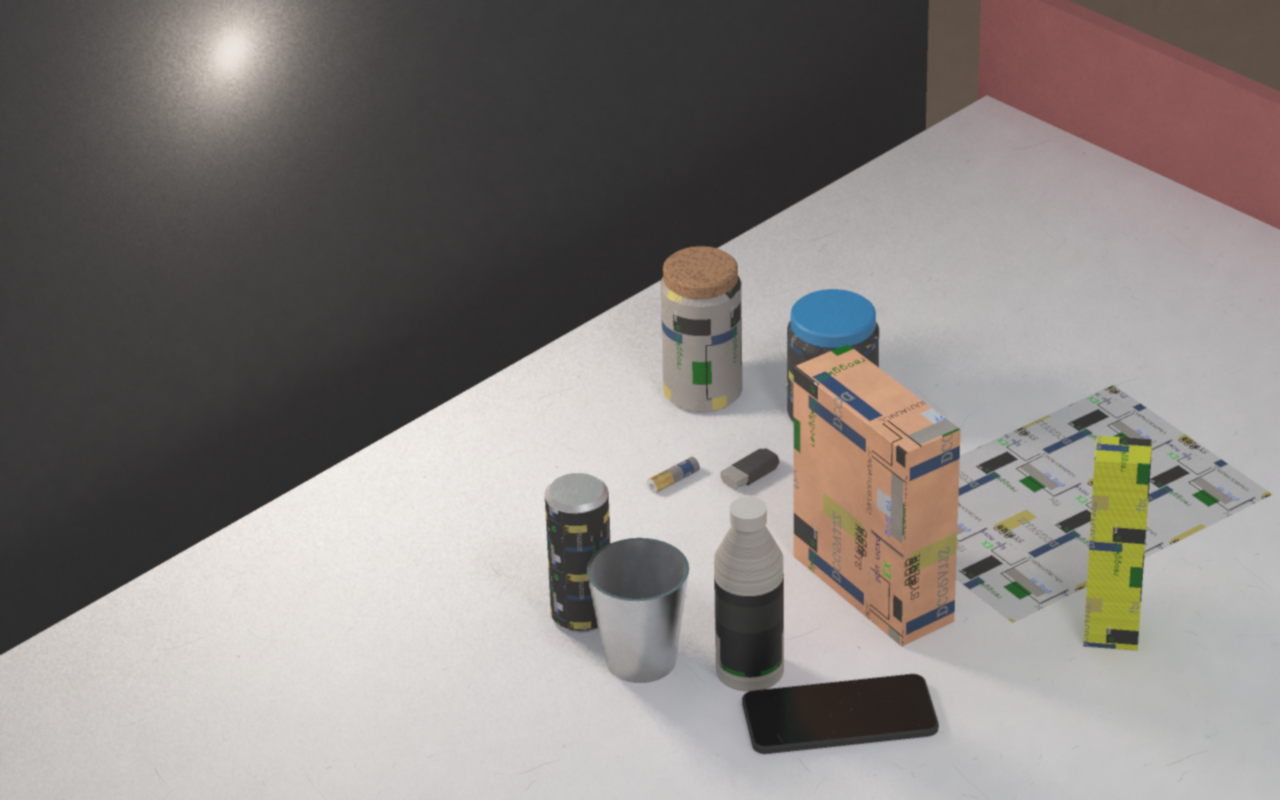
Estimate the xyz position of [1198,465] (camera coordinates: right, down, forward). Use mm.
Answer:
(496, 58, 3156)

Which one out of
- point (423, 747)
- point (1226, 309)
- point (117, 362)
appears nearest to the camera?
point (423, 747)

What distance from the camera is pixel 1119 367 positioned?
3.283 meters

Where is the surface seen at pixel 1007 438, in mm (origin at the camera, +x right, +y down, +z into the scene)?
(331, 35, 3197)

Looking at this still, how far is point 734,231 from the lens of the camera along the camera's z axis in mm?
3643

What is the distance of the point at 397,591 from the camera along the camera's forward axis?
3.040 meters

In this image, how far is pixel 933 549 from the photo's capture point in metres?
2.924

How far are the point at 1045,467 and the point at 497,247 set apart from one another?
0.583 meters

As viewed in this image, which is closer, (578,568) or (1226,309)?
(578,568)

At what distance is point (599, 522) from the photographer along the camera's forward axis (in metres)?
2.925

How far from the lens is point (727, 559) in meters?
2.856

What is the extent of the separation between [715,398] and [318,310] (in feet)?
1.218

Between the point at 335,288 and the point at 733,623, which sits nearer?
the point at 733,623

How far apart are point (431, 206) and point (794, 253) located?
1.249ft

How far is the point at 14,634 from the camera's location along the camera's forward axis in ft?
10.270

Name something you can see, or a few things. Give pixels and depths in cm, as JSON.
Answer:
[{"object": "can", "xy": [574, 545], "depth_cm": 293.0}, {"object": "plug", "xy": [750, 468], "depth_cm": 314.4}]

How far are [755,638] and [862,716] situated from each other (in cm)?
10.7

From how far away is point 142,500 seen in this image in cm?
317.8
